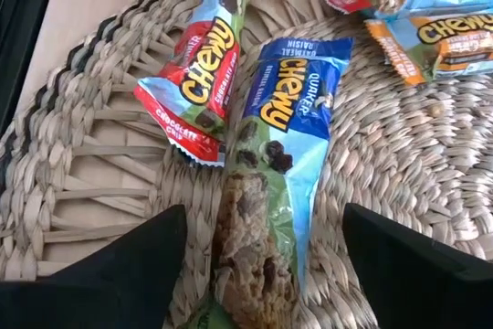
Prompt: Which way would a fan aimed from the blue-and-green Chewy oatmeal raisin bar at (x=277, y=164) at the orange-wrapped Chewy bar at (x=442, y=41) push the air, left or right as seen by the camera?
Response: Right

Prompt: Relative to the gripper in the camera image, which side does the orange-wrapped Chewy bar at (x=442, y=41) occupy, right or left?
Response: Right

Prompt: With a gradient filter shading the upper part of the frame, which of the blue-and-green Chewy oatmeal raisin bar at (x=277, y=164) or the orange-wrapped Chewy bar at (x=442, y=41) receives heavier shading?
Response: The orange-wrapped Chewy bar

Prompt: To carry something from the red Chewy chocolate chip bar at (x=200, y=82) over to the blue-and-green Chewy oatmeal raisin bar at (x=277, y=164), which direction in the camera image does the arm travel, right or left?
Response: Right

